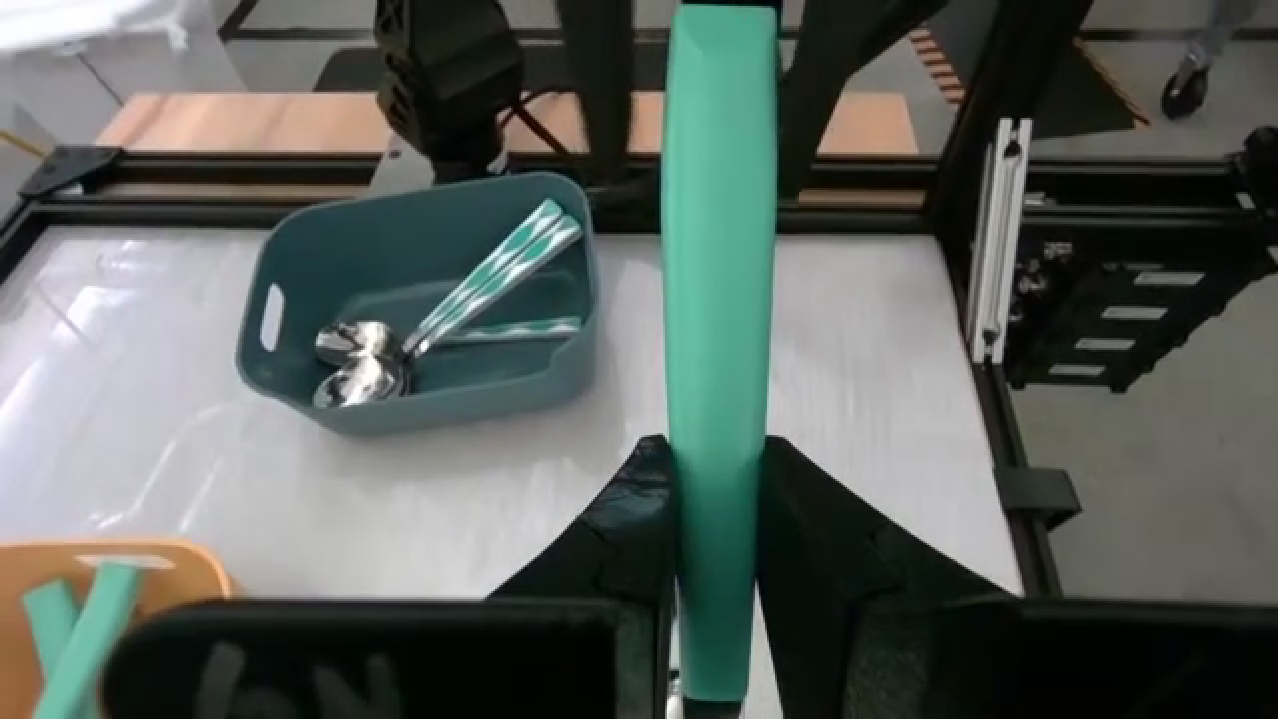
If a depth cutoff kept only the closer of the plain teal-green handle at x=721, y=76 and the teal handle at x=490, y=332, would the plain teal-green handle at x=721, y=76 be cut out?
no
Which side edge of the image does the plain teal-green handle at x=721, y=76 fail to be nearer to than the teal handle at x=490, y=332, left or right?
left
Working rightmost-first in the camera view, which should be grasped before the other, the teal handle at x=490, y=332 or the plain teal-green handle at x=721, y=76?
the plain teal-green handle
